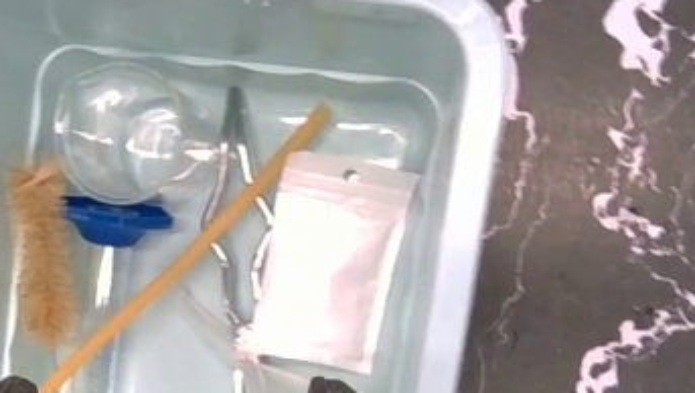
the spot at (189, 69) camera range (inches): 15
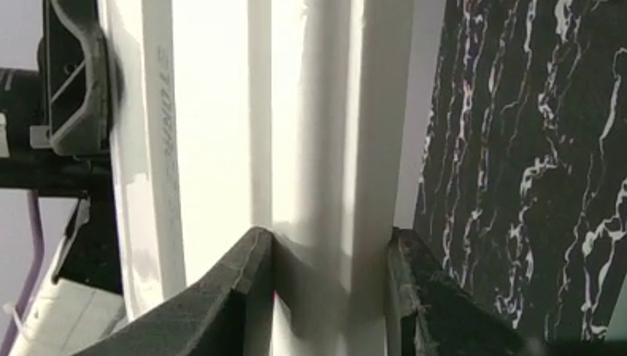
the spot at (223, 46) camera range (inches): 6
